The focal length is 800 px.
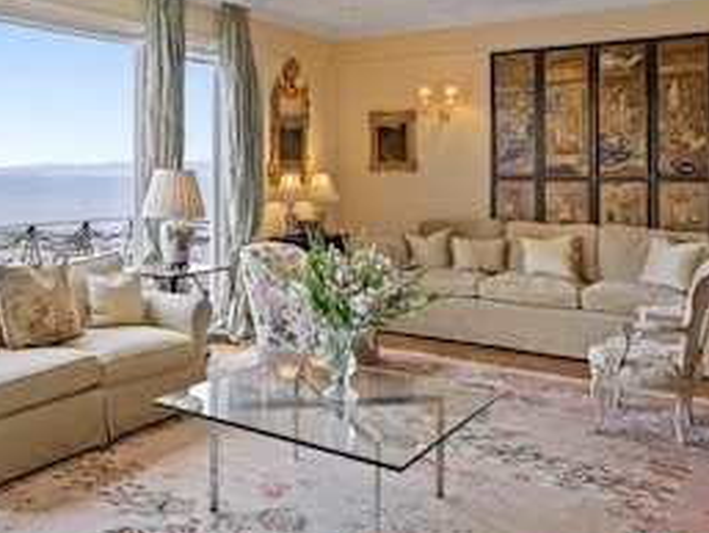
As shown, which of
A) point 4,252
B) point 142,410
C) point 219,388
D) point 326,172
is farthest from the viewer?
point 326,172

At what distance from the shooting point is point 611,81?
6.72 meters

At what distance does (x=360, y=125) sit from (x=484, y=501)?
486 centimetres

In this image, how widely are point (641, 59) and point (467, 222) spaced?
1851 mm

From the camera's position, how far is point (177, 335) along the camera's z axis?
4.41 m

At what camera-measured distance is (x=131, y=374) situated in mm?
4042

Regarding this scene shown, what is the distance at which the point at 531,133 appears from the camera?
23.1 feet

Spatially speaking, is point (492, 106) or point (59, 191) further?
point (492, 106)

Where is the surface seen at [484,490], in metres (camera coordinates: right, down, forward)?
(0.51, 0.94, 3.70)

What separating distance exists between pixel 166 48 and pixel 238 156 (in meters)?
1.17

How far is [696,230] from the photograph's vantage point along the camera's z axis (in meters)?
6.58

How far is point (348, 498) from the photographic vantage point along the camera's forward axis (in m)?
3.52

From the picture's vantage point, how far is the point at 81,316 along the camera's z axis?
4.29 metres

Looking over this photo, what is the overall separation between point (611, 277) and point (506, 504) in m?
3.41

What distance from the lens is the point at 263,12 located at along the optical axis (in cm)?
667

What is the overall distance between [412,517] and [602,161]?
426 cm

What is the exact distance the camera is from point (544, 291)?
6.27m

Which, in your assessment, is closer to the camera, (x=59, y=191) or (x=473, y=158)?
(x=59, y=191)

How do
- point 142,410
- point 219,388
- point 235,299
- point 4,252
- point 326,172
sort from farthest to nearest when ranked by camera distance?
point 326,172
point 235,299
point 4,252
point 142,410
point 219,388

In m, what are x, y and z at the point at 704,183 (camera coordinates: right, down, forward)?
(2.53, -0.65, 6.53)

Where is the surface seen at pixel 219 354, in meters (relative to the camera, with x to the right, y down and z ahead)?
(-1.01, 0.63, 5.85)

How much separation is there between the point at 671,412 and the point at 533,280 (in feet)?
5.54

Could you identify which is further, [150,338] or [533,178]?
[533,178]
